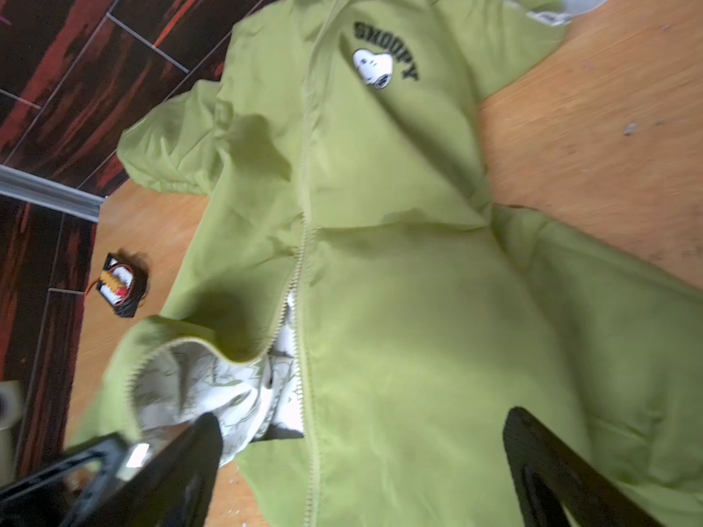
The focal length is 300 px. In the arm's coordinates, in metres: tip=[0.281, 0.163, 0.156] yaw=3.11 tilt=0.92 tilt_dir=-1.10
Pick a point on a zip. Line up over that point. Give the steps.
Zip: at (305, 151)
Going straight down, the gripper lands at: (452, 392)
Error right in the image ≈ -0.111 m
Error up in the image ≈ 0.192 m
Image right, in the arm's axes = (cos(yaw), sin(yaw)) = (cos(3.11), sin(3.11)) = (-1.000, 0.032)
Image up, in the arm's axes = (-sin(yaw), cos(yaw)) = (-0.032, -1.000)
Move = error right · image right + error up · image up = -0.111 · (-1.000, 0.032) + 0.192 · (-0.032, -1.000) = (0.105, -0.196) m
Target = tip + move = (0.281, 0.163) + (0.105, -0.196) = (0.386, -0.033) m
Length of the move = √(0.105² + (-0.196)²) = 0.222 m
Lined up before the move (within 0.02 m)? 0.222 ≥ 0.02, so no
